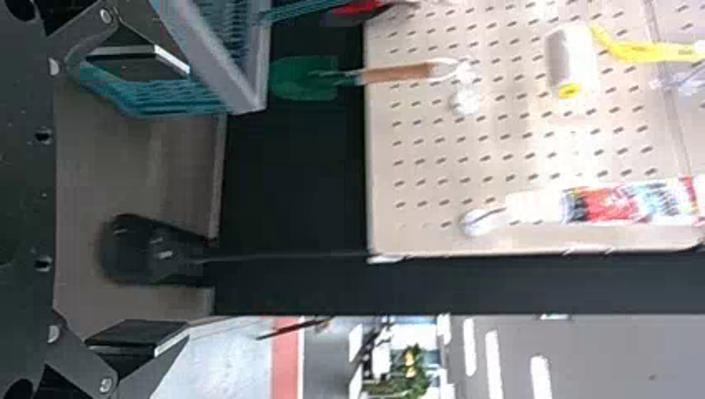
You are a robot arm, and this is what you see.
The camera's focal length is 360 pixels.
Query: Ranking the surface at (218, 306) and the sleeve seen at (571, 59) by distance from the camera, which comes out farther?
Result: surface at (218, 306)
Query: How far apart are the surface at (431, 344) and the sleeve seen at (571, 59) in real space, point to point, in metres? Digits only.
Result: 4.075
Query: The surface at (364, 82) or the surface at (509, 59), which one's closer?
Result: surface at (364, 82)
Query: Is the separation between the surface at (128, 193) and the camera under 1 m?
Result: yes
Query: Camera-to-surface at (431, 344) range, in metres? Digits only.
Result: 4.006
